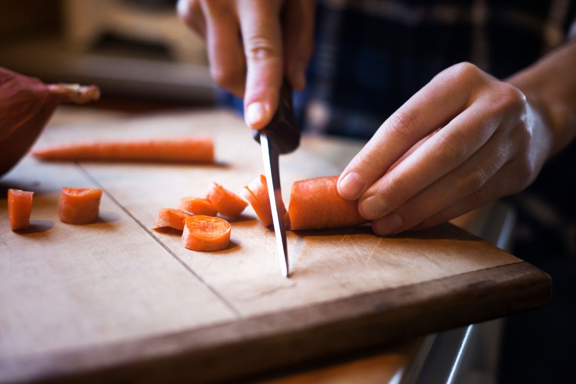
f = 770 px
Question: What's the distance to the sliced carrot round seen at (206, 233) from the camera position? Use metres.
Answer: 0.439 metres

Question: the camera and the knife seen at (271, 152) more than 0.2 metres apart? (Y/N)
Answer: Y

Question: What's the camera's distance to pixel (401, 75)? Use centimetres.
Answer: 69.8 centimetres

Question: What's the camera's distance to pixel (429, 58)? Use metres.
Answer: 0.678 metres

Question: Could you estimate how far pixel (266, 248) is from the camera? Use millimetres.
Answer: 440 millimetres

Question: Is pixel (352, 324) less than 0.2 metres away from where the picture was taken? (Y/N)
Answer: N

